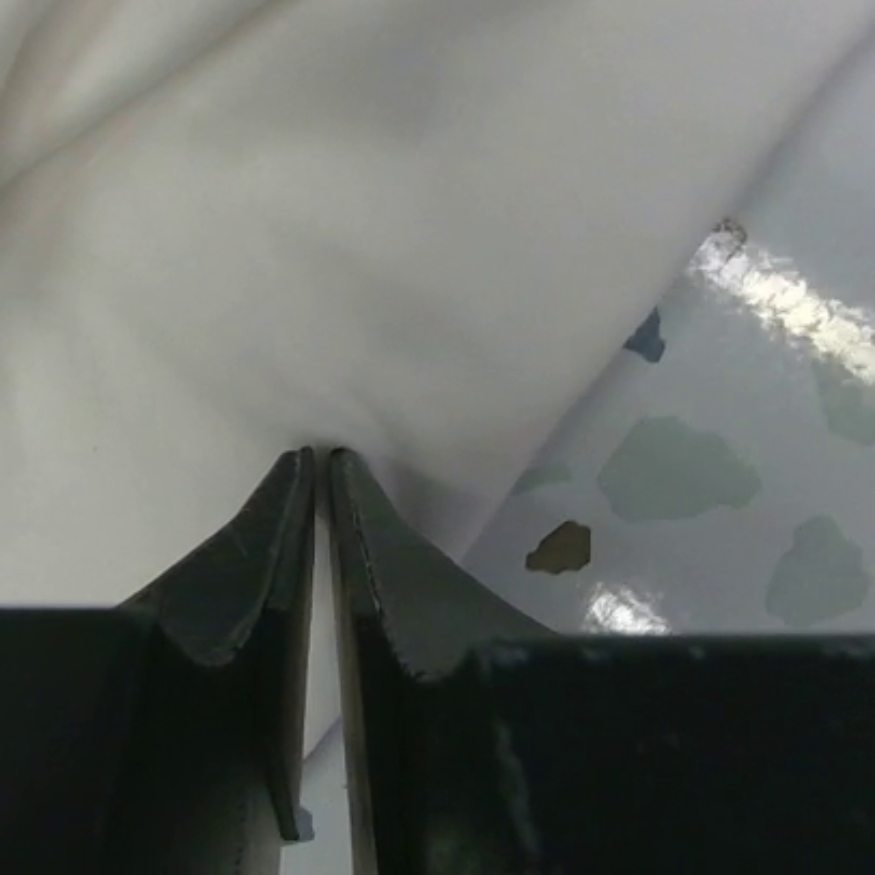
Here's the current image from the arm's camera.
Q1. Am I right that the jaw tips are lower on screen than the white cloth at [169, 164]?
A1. yes

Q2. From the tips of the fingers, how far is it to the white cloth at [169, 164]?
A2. 59 mm

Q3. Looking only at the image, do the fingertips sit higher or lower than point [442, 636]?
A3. higher

